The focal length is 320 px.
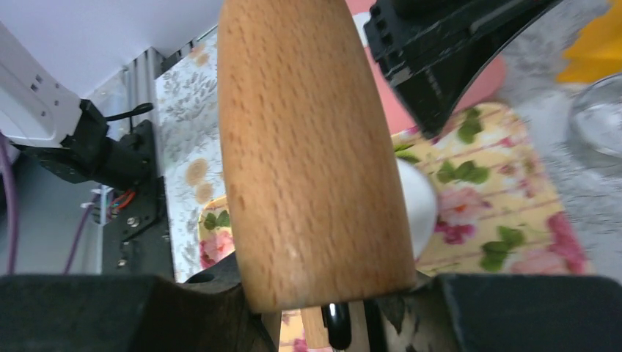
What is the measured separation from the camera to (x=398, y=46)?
168 mm

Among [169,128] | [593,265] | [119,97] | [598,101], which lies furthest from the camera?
[119,97]

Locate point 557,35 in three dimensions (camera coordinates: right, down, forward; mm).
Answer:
(223, -132, 287)

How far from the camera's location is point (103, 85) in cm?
66.5

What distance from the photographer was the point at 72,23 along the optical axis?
0.566 metres

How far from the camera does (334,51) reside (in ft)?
0.244

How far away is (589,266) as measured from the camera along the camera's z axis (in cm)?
21.3

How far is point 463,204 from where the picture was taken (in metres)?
0.240

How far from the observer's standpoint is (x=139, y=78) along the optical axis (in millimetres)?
605

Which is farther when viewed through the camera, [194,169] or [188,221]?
[194,169]

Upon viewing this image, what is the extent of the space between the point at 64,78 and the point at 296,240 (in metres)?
0.793

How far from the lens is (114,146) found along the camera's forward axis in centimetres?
42.2

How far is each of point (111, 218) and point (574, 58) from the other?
566 mm

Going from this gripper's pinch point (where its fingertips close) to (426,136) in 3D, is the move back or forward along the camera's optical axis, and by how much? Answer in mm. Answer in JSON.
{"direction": "forward", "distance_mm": 99}

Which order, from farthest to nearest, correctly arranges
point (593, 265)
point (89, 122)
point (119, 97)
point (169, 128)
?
point (119, 97) → point (169, 128) → point (89, 122) → point (593, 265)

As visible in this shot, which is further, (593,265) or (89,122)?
(89,122)

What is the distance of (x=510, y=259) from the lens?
9.07 inches

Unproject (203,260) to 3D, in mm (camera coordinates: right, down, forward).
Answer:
(-116, 85, 333)

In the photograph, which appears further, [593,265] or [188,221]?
[188,221]

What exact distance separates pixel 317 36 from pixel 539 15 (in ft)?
0.524

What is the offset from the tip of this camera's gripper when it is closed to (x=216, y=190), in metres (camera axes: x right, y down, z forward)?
(-0.122, -0.005, 0.248)

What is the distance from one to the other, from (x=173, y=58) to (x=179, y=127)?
21.7 cm

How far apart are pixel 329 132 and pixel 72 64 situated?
765 millimetres

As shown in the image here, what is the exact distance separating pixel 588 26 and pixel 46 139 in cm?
50.8

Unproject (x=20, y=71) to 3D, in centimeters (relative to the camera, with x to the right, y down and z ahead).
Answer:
(-25.6, -9.4, 27.4)

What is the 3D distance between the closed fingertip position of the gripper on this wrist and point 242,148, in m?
0.086

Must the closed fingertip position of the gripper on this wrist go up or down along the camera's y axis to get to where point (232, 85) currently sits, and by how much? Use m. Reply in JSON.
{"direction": "up", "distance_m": 0.040}
